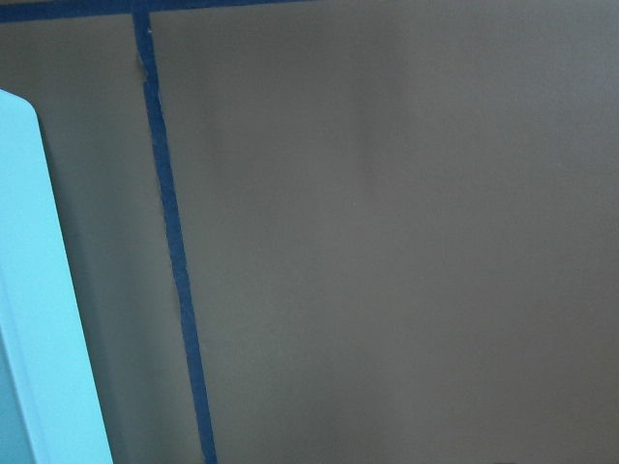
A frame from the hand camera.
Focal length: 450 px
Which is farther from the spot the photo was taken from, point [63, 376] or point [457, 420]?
point [457, 420]
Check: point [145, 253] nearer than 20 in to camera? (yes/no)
Yes
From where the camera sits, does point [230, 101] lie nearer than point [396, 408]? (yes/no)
Yes
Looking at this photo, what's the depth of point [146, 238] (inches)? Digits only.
11.7
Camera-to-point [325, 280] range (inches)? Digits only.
12.5
